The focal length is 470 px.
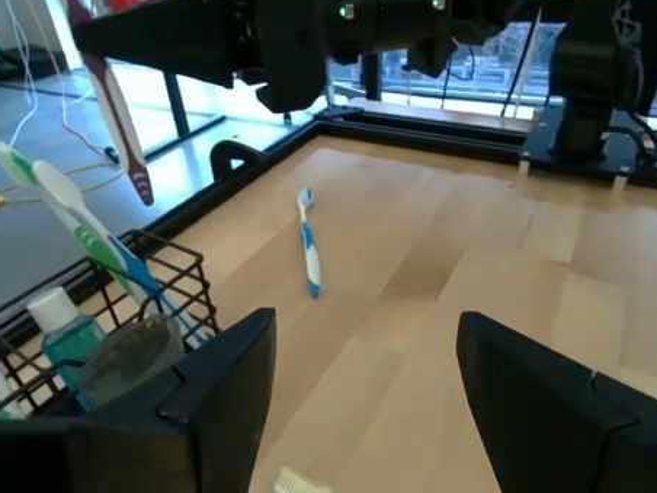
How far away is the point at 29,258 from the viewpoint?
202.4 centimetres

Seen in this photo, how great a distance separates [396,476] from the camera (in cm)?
28.4

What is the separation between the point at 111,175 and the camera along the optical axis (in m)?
2.70

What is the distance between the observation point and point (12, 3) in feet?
13.90

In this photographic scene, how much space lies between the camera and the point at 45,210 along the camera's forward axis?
2394 mm

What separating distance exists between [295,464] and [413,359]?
118 millimetres

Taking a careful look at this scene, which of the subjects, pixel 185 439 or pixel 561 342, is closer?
pixel 185 439

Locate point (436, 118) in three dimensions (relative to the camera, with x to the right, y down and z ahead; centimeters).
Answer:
(16.6, -19.8, 72.8)

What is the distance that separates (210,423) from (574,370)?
5.7cm

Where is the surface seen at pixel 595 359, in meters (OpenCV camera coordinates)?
(0.197, 0.084, 0.348)

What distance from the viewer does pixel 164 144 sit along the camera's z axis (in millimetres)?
3028

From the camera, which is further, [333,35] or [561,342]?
[561,342]

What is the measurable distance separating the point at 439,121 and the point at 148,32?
547mm

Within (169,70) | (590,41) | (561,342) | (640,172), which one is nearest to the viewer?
(169,70)

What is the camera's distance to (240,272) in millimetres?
460

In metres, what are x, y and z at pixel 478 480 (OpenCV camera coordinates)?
(0.089, 0.139, 0.279)

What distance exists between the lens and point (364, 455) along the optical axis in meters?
0.30

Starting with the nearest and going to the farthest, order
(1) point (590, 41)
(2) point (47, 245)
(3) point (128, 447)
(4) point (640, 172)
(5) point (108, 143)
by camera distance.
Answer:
1. (3) point (128, 447)
2. (1) point (590, 41)
3. (4) point (640, 172)
4. (2) point (47, 245)
5. (5) point (108, 143)

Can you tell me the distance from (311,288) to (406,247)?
0.372ft

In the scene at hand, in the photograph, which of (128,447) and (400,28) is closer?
(128,447)

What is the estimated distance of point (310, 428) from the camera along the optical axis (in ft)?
1.03

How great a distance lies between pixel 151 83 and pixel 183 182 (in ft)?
6.26

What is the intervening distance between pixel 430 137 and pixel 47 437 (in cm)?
67.9
